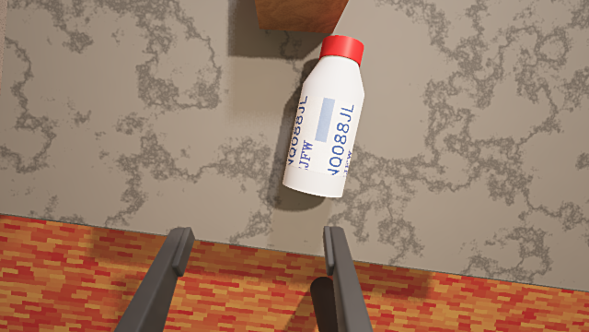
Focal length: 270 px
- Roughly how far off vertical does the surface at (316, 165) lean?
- 79 deg
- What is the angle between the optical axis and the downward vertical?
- 6 deg
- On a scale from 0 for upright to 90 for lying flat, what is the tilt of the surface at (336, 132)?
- 79 deg
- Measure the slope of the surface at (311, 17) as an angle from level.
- 90 deg
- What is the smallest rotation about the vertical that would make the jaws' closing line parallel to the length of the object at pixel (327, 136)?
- 78 deg
